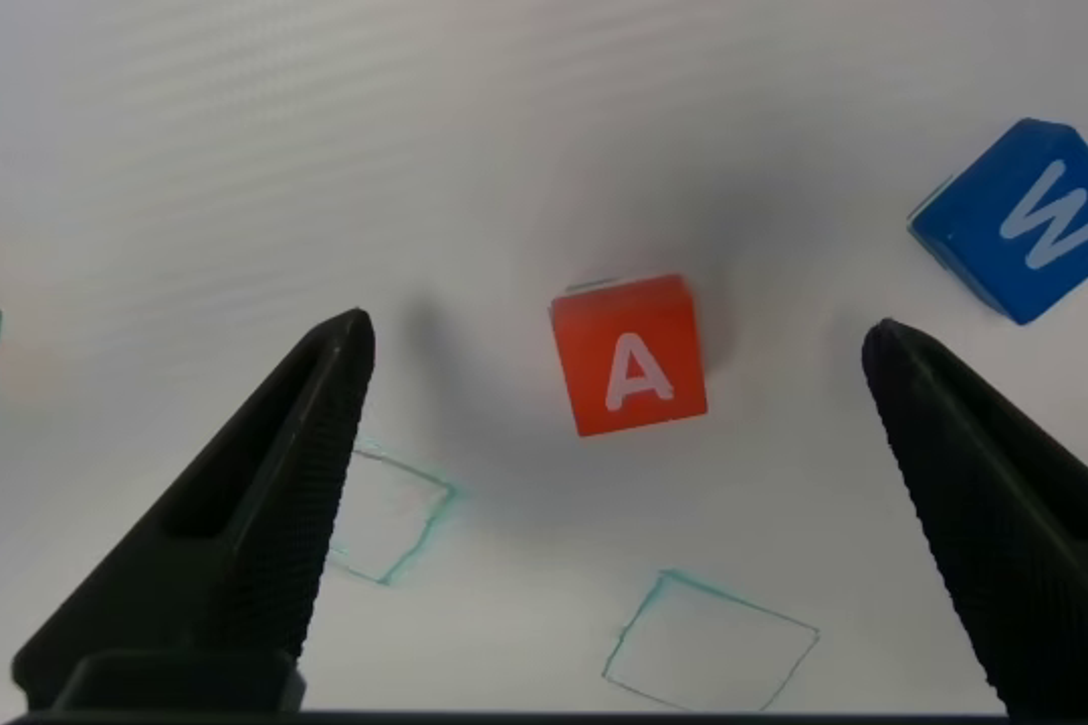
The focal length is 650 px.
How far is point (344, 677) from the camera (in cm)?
20.0
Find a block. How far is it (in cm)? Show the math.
Position in the image: (1030, 221)
Endpoints: (977, 161), (1079, 284)
Size in the image = √((1079 − 977)² + (284 − 161)²) = 160 px
Real size ≈ 3.2 cm
Depth = focal length × real size / size in the image = 650 × 3.2 / 160 = 13.0 cm
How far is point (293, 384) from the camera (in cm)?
10.2
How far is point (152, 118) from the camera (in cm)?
12.8
